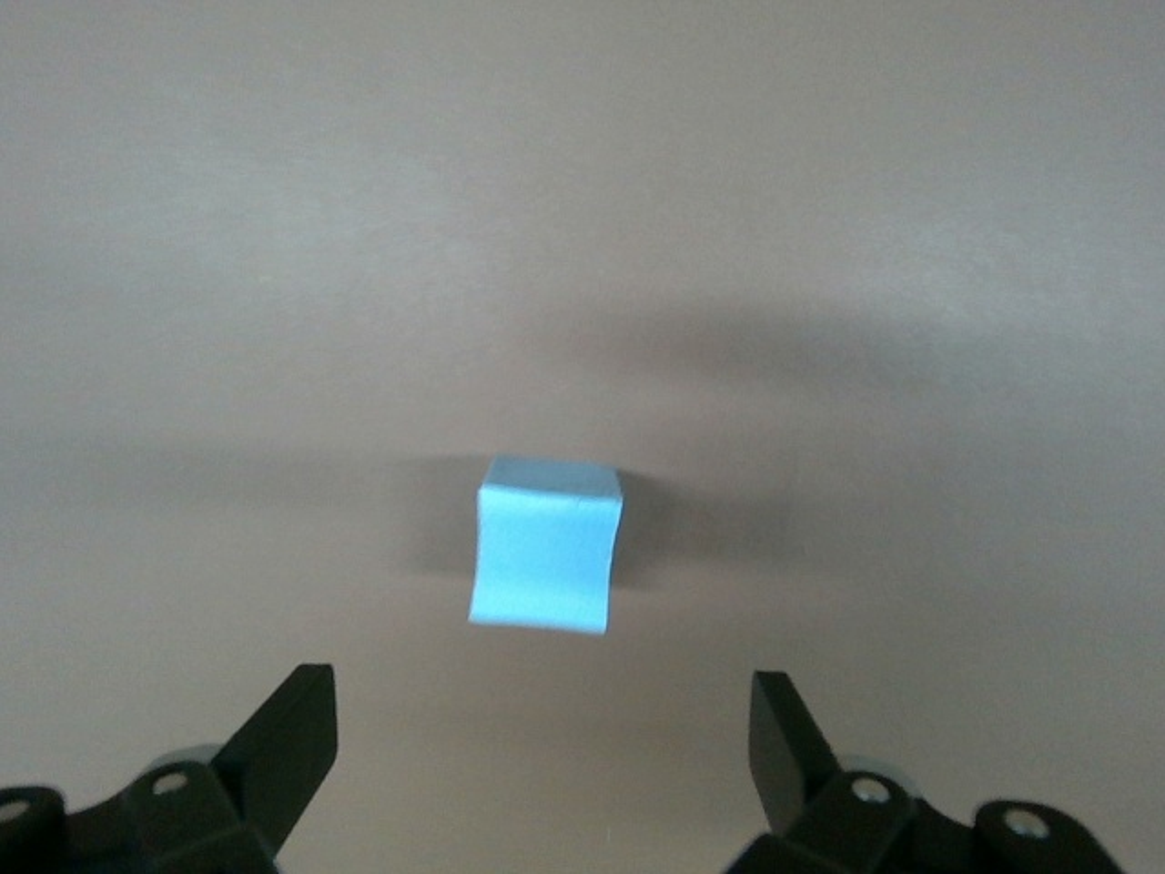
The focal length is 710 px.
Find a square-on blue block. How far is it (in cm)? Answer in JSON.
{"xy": [548, 514], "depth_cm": 29.1}
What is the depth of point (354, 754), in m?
0.376
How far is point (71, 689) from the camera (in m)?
0.363
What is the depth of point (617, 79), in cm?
31.2
